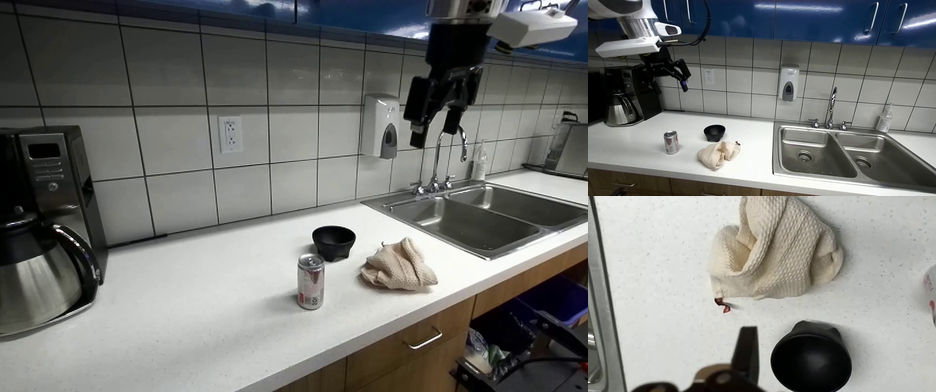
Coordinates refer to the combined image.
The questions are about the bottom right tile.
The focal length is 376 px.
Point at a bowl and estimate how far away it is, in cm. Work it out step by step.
Pixel: (811, 364)
Endpoints: (786, 334), (841, 387)
Span in pixels = √((841 − 786)² + (387 − 334)²) = 76 px
Actual span ≈ 11.6 cm
Distance = focal length × actual span / span in pixels = 376 × 11.6 / 76 = 57.4 cm
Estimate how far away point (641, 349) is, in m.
0.683
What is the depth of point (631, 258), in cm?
58.6
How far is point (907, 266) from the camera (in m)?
0.515
